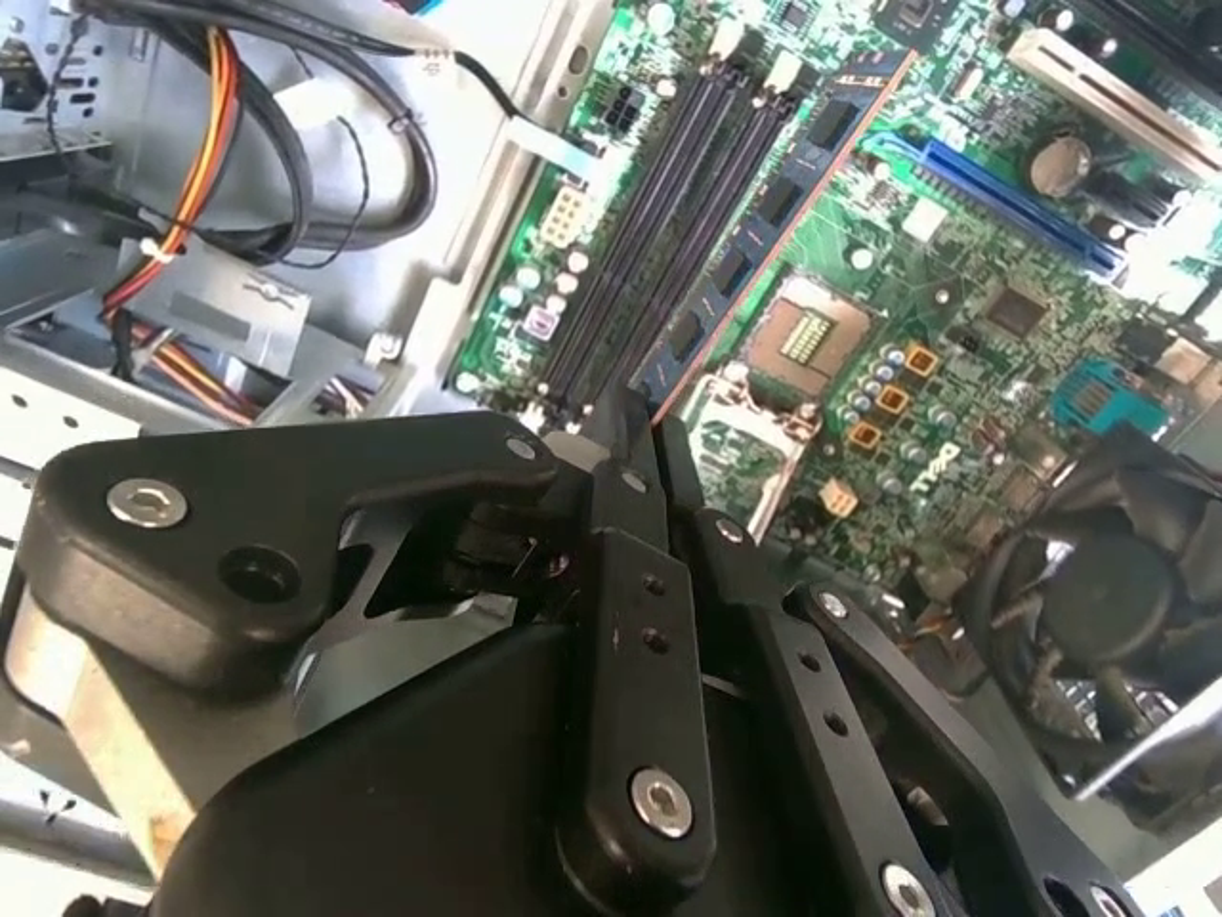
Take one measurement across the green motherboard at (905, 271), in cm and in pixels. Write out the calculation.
True size ≈ 25.2 cm
Edge pixels: (571, 116), (1202, 410)
Size in pixels = sqrt((1202 - 571)^2 + (410 - 116)^2) = 696 px
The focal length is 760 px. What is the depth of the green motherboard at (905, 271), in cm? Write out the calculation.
Depth = focal length * true size / size in pixels = 760 * 25.2 / 696 = 27.5 cm
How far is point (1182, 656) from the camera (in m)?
0.21
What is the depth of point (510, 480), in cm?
10.5
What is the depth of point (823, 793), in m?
0.07
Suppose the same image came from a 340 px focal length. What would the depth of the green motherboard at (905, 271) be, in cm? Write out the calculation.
Depth = focal length * true size / size in pixels = 340 * 25.2 / 696 = 12.3 cm
